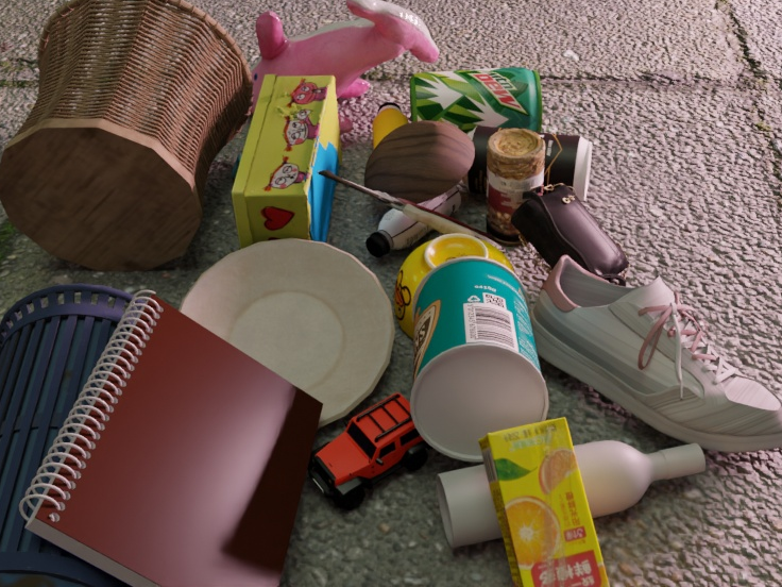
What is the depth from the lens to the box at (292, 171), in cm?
97.9
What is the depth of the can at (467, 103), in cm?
110.7
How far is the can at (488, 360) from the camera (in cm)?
76.4
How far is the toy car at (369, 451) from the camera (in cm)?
74.7
